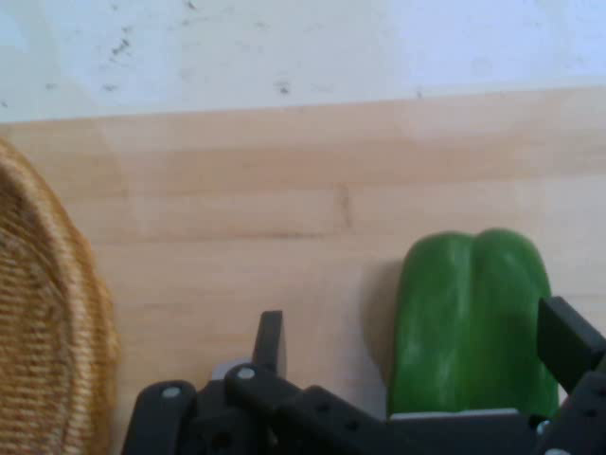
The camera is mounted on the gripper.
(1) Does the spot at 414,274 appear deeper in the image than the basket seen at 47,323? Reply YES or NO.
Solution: NO
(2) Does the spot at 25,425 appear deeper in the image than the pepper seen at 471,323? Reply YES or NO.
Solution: YES
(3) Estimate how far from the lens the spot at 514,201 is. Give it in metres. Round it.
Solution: about 0.28 metres
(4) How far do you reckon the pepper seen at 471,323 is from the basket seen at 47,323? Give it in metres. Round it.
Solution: about 0.19 metres
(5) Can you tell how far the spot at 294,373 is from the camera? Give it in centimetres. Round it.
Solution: about 26 centimetres
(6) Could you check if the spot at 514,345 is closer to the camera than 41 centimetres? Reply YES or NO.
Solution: YES
